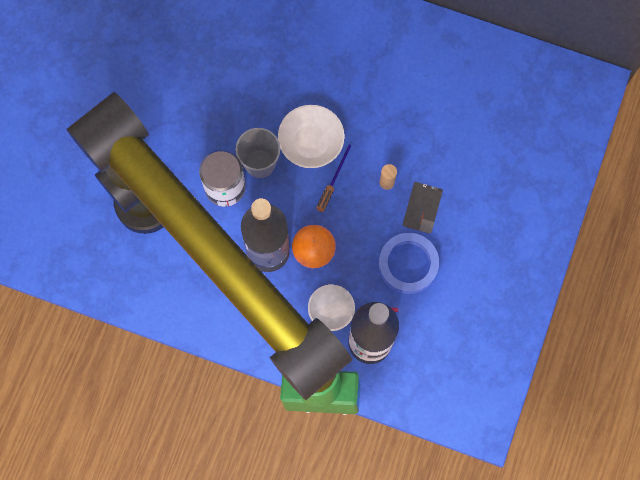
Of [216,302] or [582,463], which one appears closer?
[216,302]

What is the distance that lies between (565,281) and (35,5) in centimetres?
131.3

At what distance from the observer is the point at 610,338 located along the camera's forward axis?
2.74 metres

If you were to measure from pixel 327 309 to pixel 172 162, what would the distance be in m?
0.39

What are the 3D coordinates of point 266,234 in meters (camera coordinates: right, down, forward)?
(-0.085, -0.009, 1.939)

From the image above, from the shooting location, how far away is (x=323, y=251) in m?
2.09

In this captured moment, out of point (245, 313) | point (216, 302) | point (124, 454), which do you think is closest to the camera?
point (245, 313)

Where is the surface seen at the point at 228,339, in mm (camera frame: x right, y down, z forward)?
(-160, 174, 2122)

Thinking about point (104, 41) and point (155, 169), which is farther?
point (104, 41)

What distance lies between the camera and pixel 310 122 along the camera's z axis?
2.21 metres

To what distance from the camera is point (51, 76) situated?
223.2 cm

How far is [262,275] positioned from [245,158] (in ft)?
1.59

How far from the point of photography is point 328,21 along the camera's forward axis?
226.0 cm

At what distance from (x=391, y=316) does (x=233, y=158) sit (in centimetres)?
40.4

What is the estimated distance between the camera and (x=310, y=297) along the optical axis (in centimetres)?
211.6

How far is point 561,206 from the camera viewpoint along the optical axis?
85.85 inches

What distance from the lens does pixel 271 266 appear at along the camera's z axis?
2.11 m
